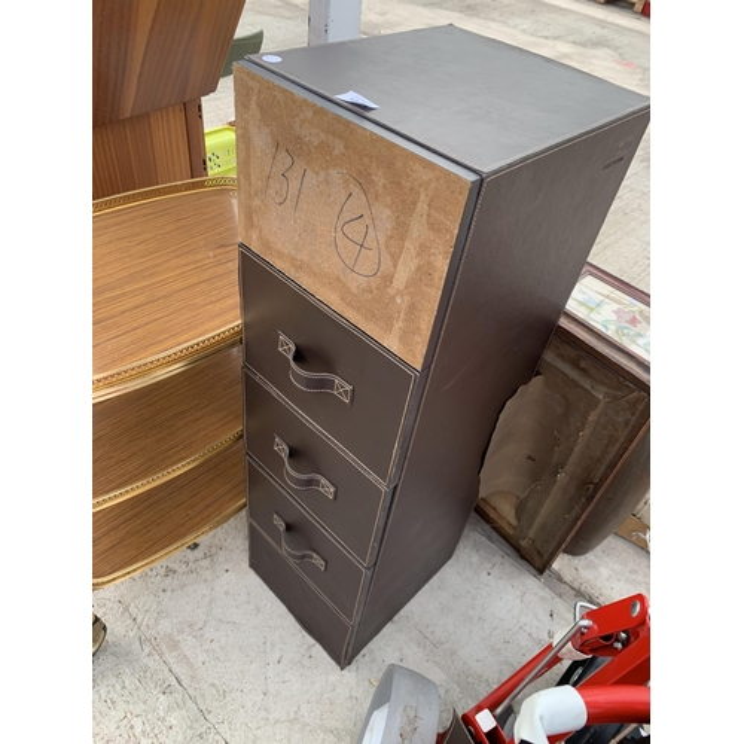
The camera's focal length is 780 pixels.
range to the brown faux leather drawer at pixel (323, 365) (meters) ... 1.170
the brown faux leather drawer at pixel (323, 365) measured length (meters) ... 0.390
